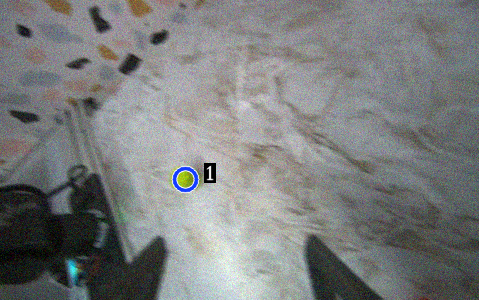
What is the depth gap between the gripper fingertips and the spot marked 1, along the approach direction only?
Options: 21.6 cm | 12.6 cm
12.6 cm

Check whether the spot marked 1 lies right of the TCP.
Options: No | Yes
No

